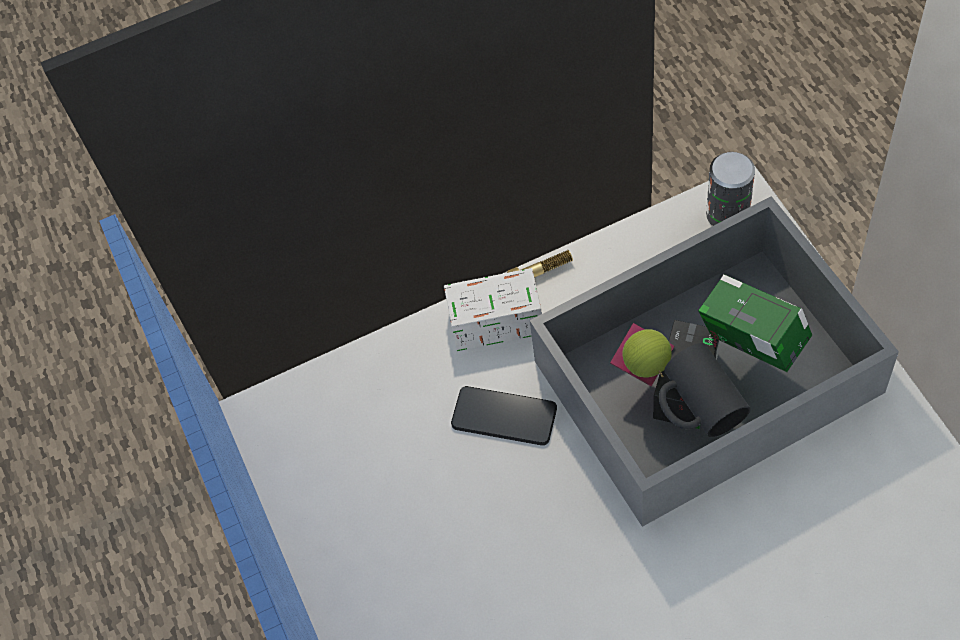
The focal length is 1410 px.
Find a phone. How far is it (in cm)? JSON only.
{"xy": [504, 415], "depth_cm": 202.6}
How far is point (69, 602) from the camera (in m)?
2.817
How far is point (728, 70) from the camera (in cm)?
334.0
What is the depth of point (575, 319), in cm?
200.5
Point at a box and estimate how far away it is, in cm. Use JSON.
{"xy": [756, 322], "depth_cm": 187.9}
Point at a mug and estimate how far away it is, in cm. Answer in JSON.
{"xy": [703, 392], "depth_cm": 187.0}
